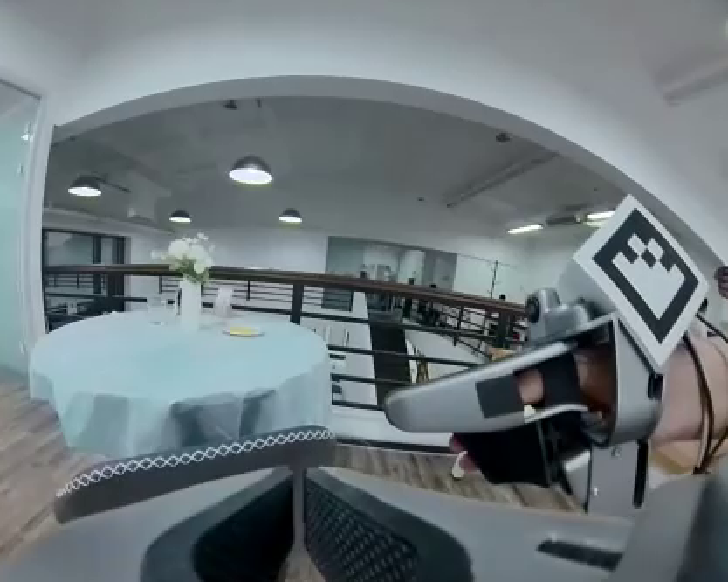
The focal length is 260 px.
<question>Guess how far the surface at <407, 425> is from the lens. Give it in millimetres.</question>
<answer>129</answer>
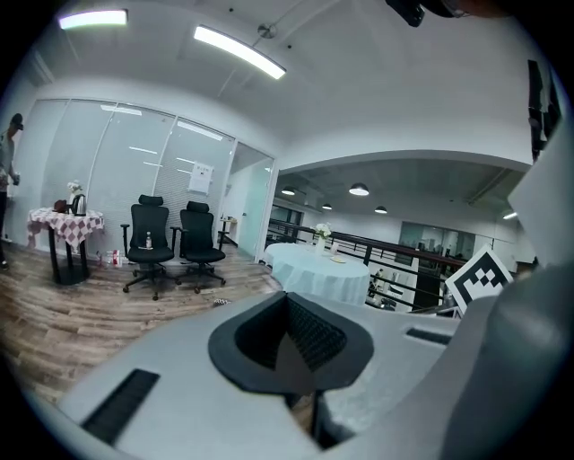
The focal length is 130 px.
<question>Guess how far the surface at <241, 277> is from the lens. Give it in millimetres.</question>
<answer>2096</answer>
